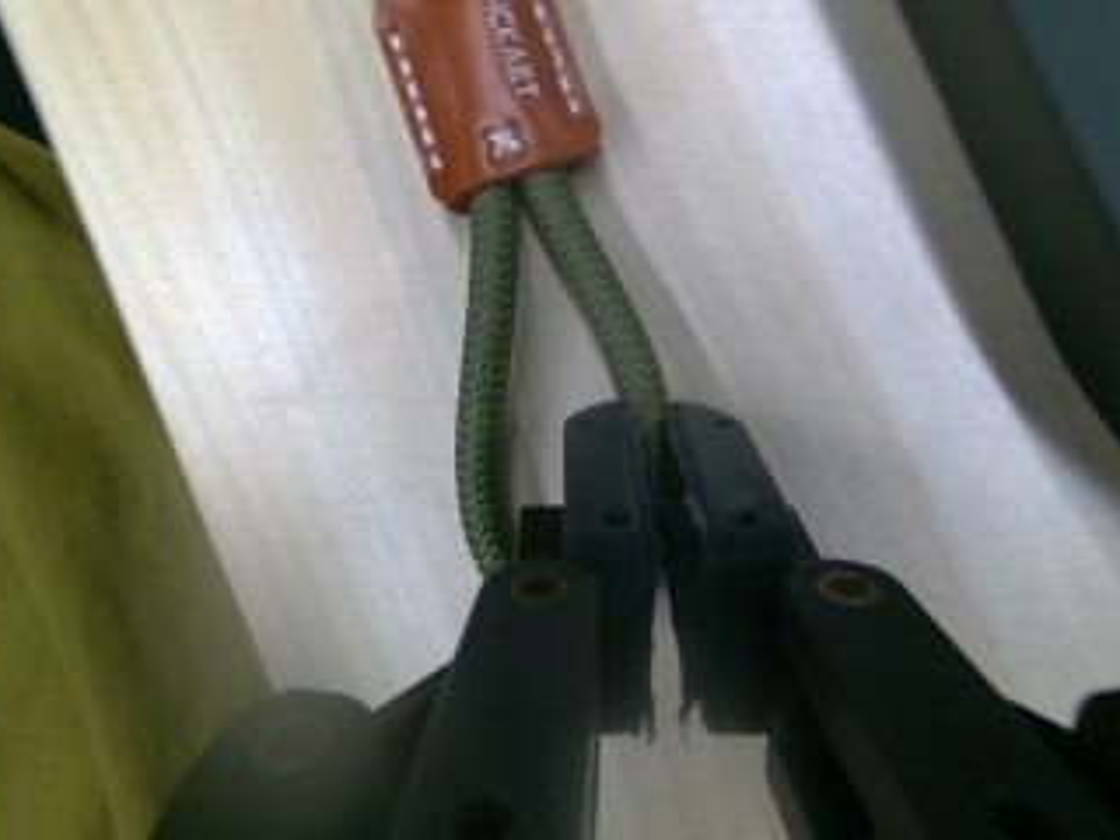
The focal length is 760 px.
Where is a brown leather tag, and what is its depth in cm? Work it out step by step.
Pixel: (484, 75)
Edge pixels: (403, 111), (567, 51)
Span in pixels = √((567 − 403)² + (111 − 51)²) = 175 px
Real span ≈ 2.6 cm
Distance = focal length × real span ÷ span in pixels = 760 × 2.6 ÷ 175 = 11.3 cm
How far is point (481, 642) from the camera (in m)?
0.065
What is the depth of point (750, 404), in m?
0.109
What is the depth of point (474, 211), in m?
0.112
